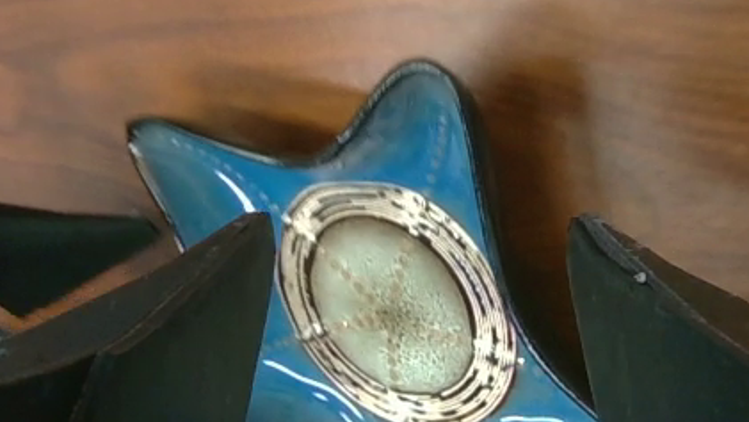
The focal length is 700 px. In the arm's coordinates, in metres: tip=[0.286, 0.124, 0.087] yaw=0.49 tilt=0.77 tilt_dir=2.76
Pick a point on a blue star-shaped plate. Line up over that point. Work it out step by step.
Blue star-shaped plate: pixel (406, 401)
Where the gripper would land: (552, 134)
Gap right in the image ≈ -0.051 m
Gap up in the image ≈ -0.115 m
Image right, in the arm's axes = (cos(yaw), sin(yaw)) = (cos(0.49), sin(0.49)) = (0.882, 0.471)
Image up, in the arm's axes = (-sin(yaw), cos(yaw)) = (-0.471, 0.882)
Move = gap right · image right + gap up · image up = -0.051 · (0.882, 0.471) + (-0.115) · (-0.471, 0.882) = (0.009, -0.125) m
Goal = tip + move = (0.286, 0.124) + (0.009, -0.125) = (0.295, -0.001) m
Distance to move = √(0.009² + (-0.125)²) = 0.125 m
Lined up already (within 0.02 m)? 0.125 ≥ 0.02, so no
